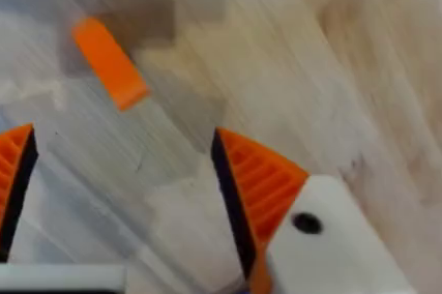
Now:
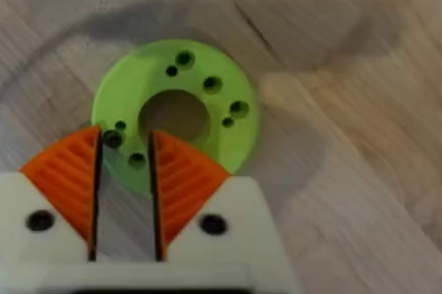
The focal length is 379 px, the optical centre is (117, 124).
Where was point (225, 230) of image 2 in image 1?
on the gripper
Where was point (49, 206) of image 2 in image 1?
moved
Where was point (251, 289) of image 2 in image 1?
on the gripper
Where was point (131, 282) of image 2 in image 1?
on the gripper
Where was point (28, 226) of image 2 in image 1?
on the gripper
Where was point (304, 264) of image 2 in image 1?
out of view
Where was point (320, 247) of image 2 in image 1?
out of view
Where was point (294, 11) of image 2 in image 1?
out of view
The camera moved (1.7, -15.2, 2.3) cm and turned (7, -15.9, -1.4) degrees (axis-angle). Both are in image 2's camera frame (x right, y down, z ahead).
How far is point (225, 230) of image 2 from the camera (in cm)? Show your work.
Match in image 1: it moves with the camera, so can't triangulate
Depth by eye ~ 14.1 cm
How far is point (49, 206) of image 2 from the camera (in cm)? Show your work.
Match in image 1: it moved, so can't triangulate
Depth by eye ~ 15.0 cm
